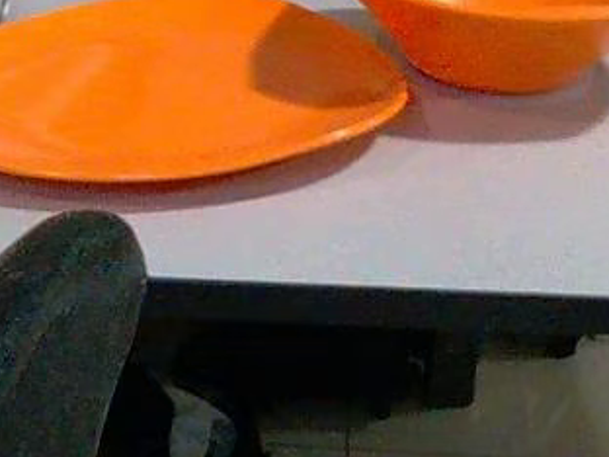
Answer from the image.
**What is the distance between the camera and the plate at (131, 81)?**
36.9 centimetres

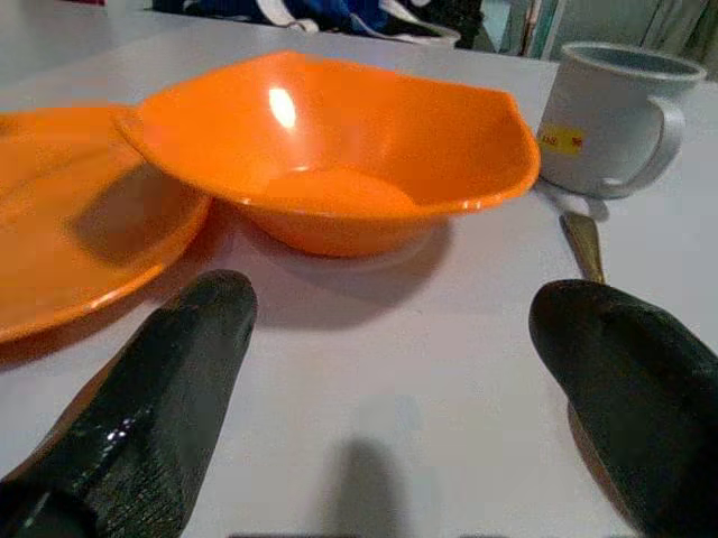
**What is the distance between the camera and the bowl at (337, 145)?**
27.8 centimetres

